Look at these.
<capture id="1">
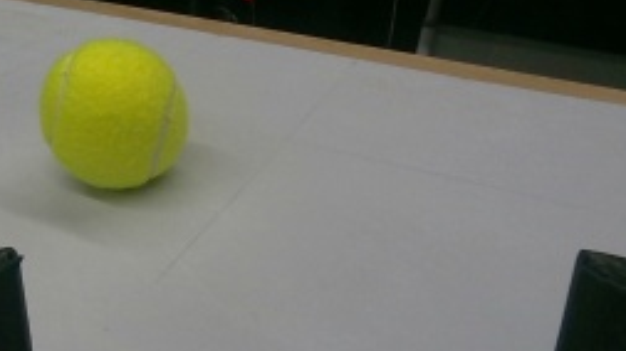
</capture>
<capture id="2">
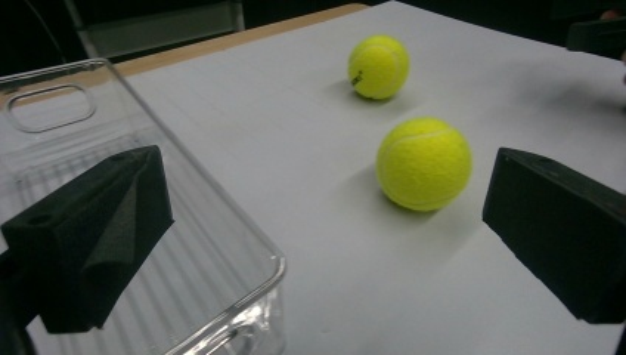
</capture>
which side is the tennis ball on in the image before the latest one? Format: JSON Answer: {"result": "left"}
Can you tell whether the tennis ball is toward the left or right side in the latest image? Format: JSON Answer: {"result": "right"}
